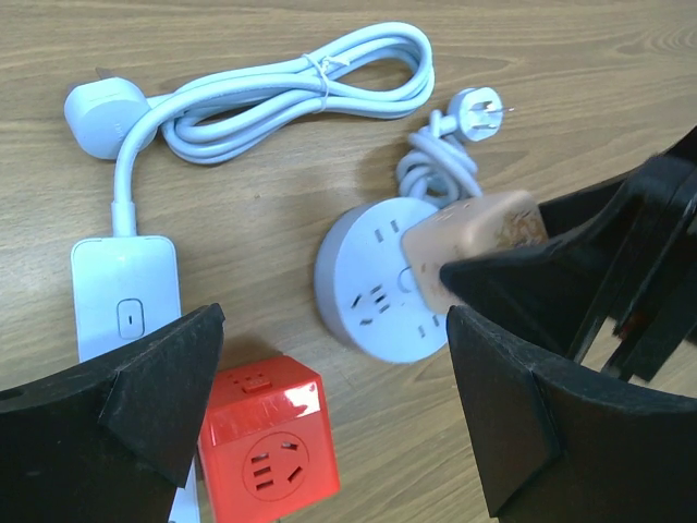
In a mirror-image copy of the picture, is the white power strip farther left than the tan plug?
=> no
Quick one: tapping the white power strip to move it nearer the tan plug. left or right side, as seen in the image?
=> left
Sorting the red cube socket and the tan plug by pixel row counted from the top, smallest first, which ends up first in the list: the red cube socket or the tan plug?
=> the tan plug
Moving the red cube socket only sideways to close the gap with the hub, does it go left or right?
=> right
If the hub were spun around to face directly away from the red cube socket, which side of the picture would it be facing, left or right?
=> right
